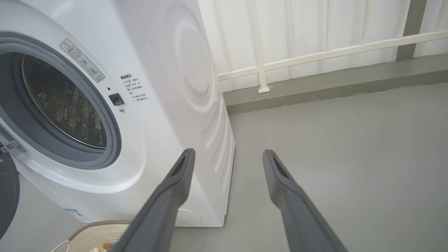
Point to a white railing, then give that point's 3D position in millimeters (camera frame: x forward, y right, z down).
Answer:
[315, 56], at (958, 512, -378)

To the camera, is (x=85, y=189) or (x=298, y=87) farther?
(x=298, y=87)

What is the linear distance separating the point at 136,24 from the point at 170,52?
89mm

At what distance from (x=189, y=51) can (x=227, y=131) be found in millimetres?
351

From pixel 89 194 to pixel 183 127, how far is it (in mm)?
398

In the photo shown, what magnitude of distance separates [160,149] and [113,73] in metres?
0.159

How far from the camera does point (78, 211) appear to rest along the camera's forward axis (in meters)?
0.574

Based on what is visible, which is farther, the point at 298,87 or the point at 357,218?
the point at 298,87

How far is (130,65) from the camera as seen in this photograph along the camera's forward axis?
257 millimetres

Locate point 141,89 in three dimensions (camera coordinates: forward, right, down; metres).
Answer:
(0.277, -0.131, -0.055)

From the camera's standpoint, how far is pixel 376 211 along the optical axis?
1.442 feet

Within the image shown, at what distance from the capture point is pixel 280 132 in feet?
2.773

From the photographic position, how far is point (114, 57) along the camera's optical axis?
25.4 centimetres

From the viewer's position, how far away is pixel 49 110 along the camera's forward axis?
47.1 cm

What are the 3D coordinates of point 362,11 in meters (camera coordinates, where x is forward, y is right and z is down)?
(0.836, 0.697, -0.565)

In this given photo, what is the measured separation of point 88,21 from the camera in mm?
231

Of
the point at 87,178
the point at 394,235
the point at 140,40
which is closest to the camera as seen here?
the point at 140,40

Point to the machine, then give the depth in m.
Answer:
(182, 105), 0.356 m

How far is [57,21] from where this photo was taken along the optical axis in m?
0.235
